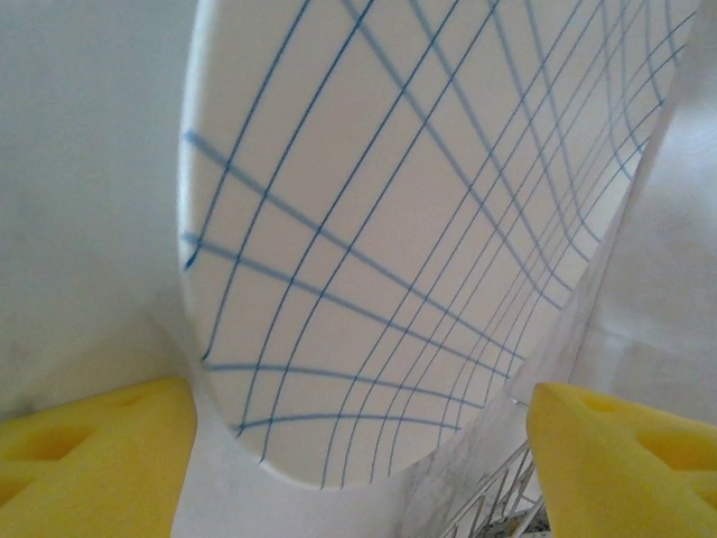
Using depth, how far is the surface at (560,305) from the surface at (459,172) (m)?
0.168 meters.
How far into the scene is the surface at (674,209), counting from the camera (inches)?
11.9 inches.
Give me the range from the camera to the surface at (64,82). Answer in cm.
5.6 centimeters.
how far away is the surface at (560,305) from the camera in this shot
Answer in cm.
26.2 centimeters.
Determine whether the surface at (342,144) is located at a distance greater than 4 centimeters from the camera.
Yes.
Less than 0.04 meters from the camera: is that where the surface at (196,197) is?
No.
